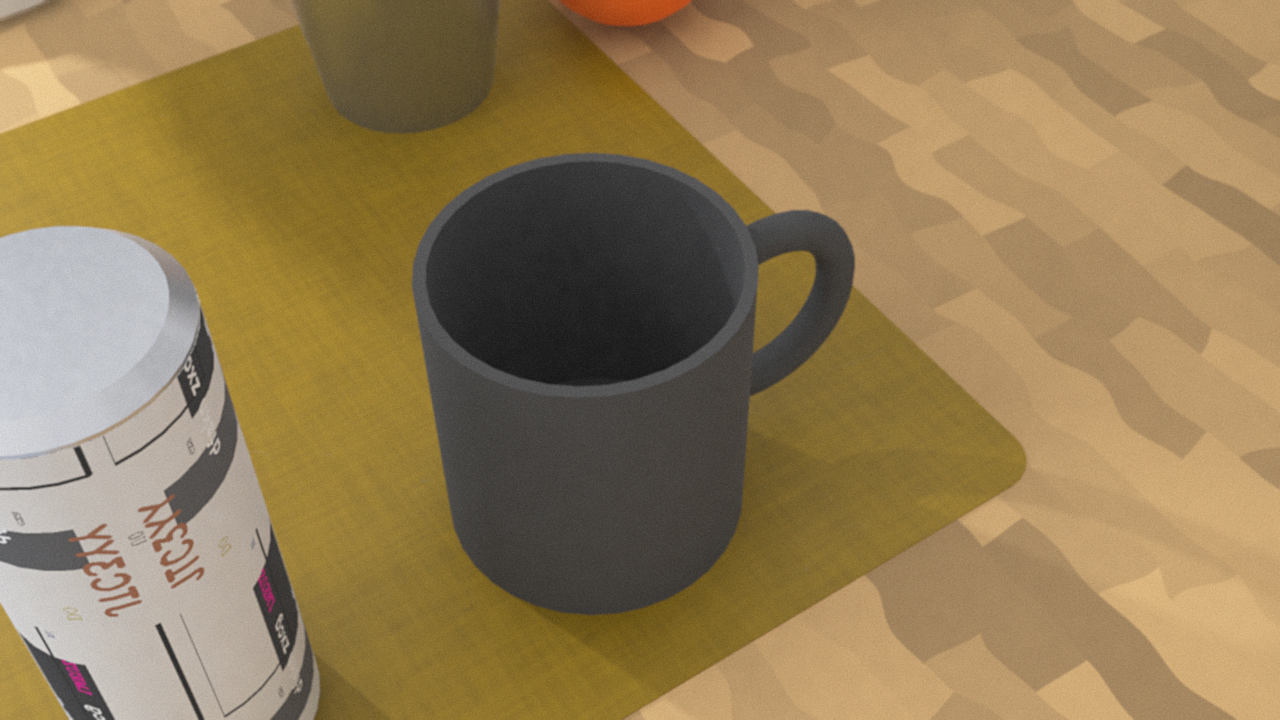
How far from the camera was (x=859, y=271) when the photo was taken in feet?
1.477

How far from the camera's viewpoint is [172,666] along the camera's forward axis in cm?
29.2

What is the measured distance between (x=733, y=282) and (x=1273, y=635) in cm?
15.7

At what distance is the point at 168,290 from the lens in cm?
25.8

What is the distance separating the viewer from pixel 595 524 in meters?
0.342

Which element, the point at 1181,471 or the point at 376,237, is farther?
the point at 376,237

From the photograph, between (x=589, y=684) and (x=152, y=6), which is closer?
(x=589, y=684)

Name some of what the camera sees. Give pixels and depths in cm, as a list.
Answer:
- mug (595,315): 39.8 cm

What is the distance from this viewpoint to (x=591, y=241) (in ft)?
1.240

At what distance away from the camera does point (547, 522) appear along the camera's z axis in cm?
34.4

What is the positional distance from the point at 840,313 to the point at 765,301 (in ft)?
0.180

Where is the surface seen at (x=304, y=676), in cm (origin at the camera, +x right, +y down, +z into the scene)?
(-7.5, 7.1, 33.6)

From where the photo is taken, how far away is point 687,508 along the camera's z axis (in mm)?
350

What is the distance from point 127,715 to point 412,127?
242 mm

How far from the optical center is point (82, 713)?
30.6 centimetres

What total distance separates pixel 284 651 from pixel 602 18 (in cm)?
27.0

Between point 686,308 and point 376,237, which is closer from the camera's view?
point 686,308

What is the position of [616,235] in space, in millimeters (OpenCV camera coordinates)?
(-6, -31, 376)
